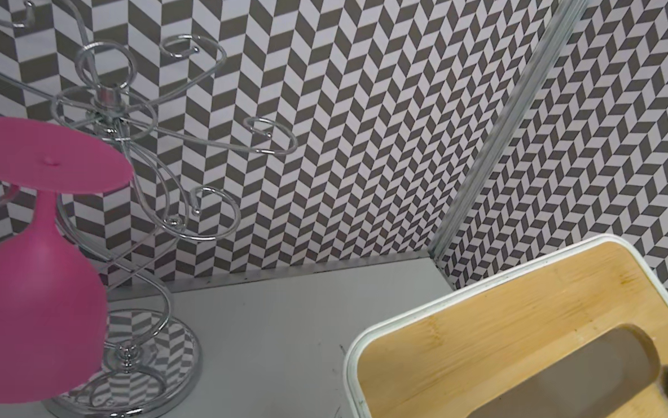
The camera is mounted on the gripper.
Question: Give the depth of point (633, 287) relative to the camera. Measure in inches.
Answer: Around 6.6 in.

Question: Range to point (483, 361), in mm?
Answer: That's 152 mm.

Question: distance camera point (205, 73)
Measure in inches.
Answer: That's 19.6 in.

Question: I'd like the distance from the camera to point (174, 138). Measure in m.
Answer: Roughly 0.538 m from the viewpoint.

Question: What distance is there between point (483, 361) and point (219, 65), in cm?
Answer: ~44.4 cm

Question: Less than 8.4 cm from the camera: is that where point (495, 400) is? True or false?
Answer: false

